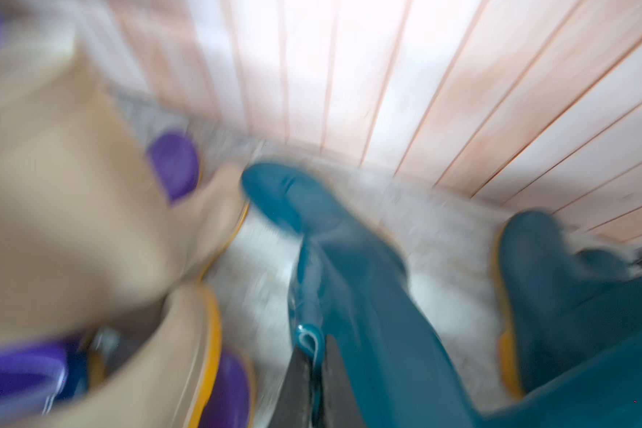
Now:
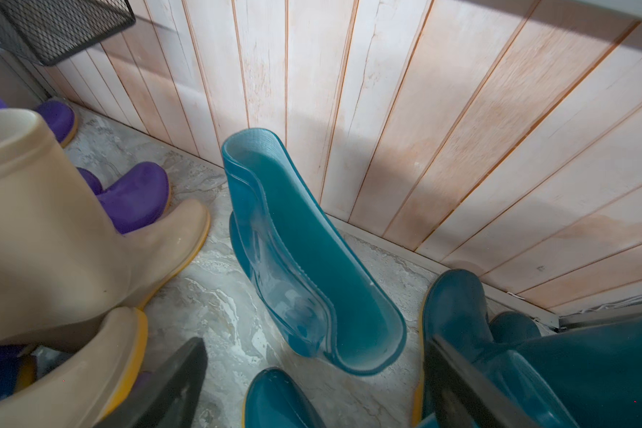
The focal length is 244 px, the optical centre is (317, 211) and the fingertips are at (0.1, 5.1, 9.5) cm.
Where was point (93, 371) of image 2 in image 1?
[179, 352]
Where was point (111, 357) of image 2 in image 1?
[190, 337]
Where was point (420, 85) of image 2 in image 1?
out of view
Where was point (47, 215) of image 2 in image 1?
[98, 171]
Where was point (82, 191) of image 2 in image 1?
[130, 140]
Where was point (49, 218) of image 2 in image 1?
[101, 176]
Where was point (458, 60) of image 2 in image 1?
out of view
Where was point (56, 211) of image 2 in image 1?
[107, 166]
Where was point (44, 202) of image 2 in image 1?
[93, 153]
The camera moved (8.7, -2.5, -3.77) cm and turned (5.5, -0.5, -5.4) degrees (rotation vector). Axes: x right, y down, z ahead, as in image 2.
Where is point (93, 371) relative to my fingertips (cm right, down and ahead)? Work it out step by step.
Match in image 1: (179, 352)
Lens distortion: small
Without the rotation = (179, 352) rotated by (-5.5, 0.5, 5.4) degrees = (159, 370)
Shift in x = 159 - 93 = 66 px
Pixels from centre = 159 - 317 = -158 px
Depth = (focal length * move right - pixels from centre * move ahead) / shift = (244 * 8.7 - (-158) * (-3.77)) / 66 = (2122.8 - 595.66) / 66 = 1527.14 / 66 = 23.1 cm
Right of the camera: about -21.1 cm
Down from the camera: about 14.2 cm
Offset = (right, down, depth) - fingertips = (-21.1, 14.2, 23.1) - (0.1, 5.1, 9.5) = (-21.2, 9.1, 13.6) cm
Would closing now pinch that exact spot? no
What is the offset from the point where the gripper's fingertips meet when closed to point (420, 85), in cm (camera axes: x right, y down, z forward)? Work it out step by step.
Match in image 1: out of view, so can't triangulate
Depth by eye: about 26.4 cm
Right of the camera: about 11.3 cm
Down from the camera: about -12.8 cm
Offset = (right, down, depth) - fingertips = (11.3, -12.8, 26.4) - (0.1, 5.1, 9.5) = (11.2, -17.9, 16.9) cm
Would closing now pinch that exact spot? no
